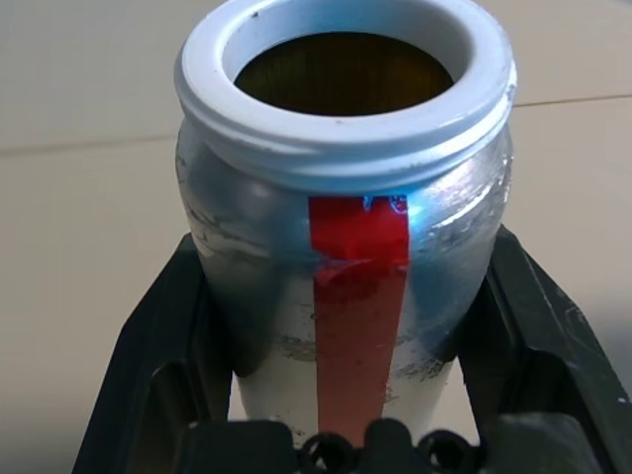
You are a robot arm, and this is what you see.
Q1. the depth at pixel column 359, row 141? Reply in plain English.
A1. Seen from the camera, pixel column 359, row 141 lies at a depth of 0.06 m.

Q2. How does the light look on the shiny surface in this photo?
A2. There is a bright, bluish highlight on the right side of the shiny surface.

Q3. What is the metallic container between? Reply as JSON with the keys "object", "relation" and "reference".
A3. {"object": "metallic container", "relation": "between", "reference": "black gripper jaws"}

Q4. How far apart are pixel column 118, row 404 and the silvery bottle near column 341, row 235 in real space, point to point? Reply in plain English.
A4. The Euclidean distance from pixel column 118, row 404 to the silvery bottle near column 341, row 235 measures 0.04 m.

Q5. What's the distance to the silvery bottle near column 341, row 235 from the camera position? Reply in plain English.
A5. Seen from the camera, the silvery bottle near column 341, row 235 lies at a depth of 0.07 m.

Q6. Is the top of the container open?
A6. Yes, the top of the container is open.

